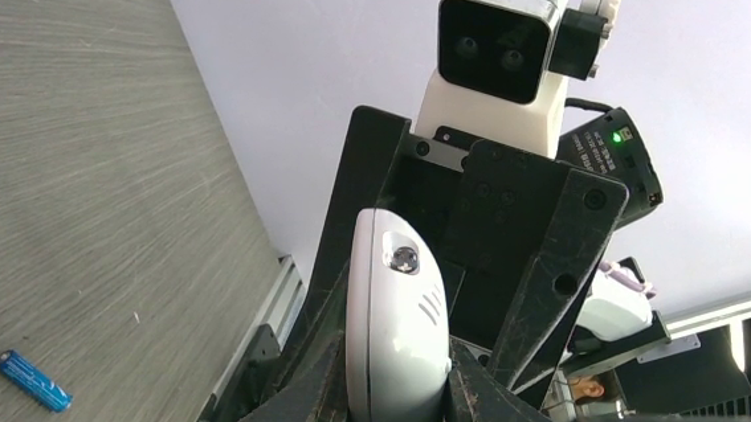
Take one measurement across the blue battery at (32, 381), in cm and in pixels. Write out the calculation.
Real size: about 4.3 cm
Opposite edges: (0, 355), (66, 408)
Size in pixels = sqrt((66 - 0)^2 + (408 - 355)^2) = 85 px
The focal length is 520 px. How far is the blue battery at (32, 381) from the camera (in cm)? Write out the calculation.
Distance = focal length * real size / size in pixels = 520 * 4.3 / 85 = 26.3 cm
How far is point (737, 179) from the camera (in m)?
0.765
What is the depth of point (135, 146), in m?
0.438
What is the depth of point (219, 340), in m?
0.484
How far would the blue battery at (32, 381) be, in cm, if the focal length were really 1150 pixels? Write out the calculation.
Distance = focal length * real size / size in pixels = 1150 * 4.3 / 85 = 58.2 cm
